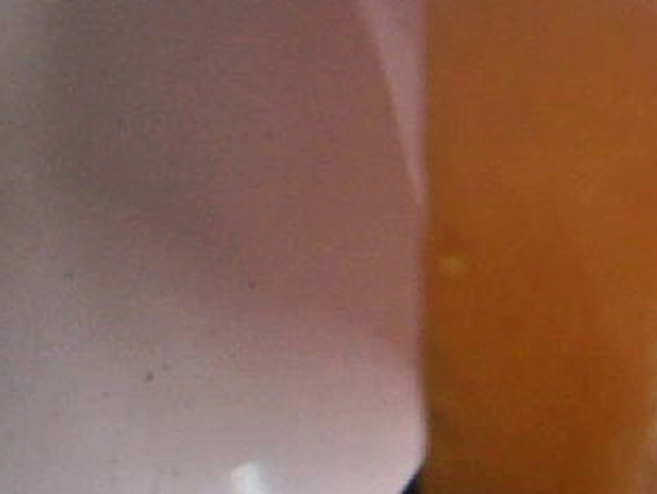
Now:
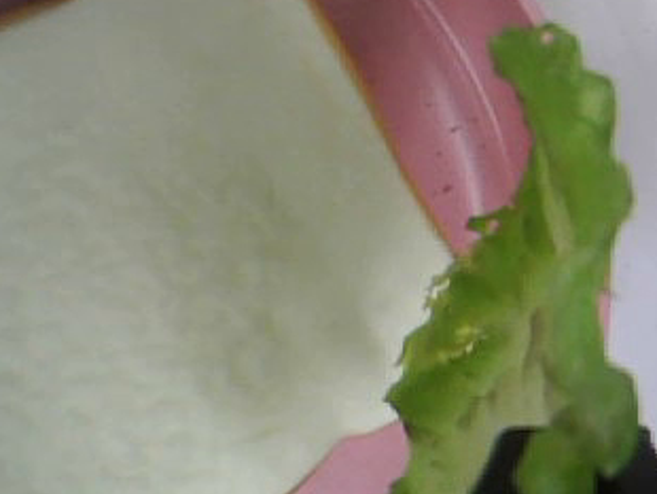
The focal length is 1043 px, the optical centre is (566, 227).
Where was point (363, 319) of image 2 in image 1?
hidden
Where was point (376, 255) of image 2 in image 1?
hidden
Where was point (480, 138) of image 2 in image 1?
hidden
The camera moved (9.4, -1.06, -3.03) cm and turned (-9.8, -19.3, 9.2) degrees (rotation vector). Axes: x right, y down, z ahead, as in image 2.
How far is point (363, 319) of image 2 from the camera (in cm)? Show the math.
Same point in image 1: hidden, so can't triangulate
Depth ≈ 20.7 cm
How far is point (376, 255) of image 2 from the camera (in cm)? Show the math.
Same point in image 1: hidden, so can't triangulate
Depth ≈ 20.6 cm
